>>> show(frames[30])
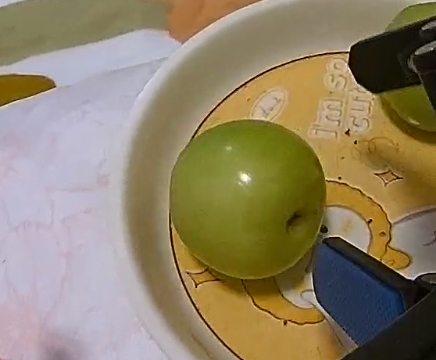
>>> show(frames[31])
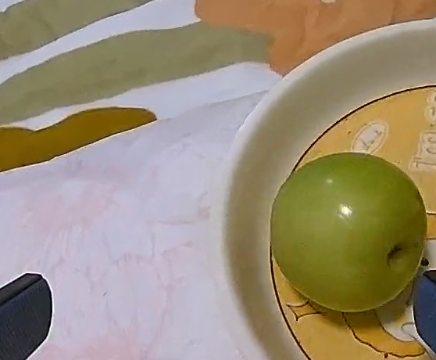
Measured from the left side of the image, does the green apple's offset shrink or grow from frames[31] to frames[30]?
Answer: shrink
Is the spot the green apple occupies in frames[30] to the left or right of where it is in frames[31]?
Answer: left
